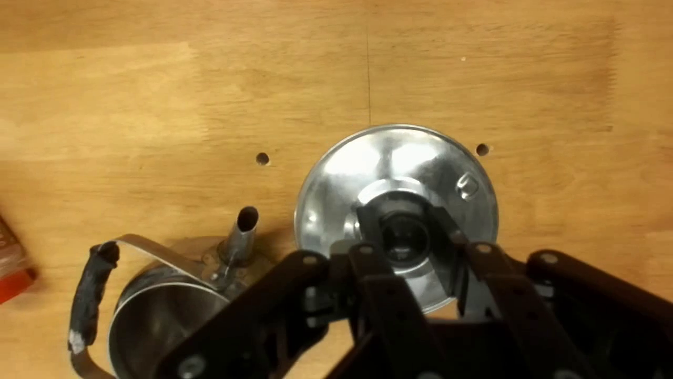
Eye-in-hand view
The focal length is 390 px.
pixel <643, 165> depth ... 10.4 inches
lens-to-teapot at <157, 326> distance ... 10.4 inches
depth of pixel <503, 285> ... 3.9 inches
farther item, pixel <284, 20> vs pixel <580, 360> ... Pixel <284, 20>
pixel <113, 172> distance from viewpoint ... 11.1 inches
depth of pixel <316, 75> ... 10.3 inches
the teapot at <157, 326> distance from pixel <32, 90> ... 7.4 inches
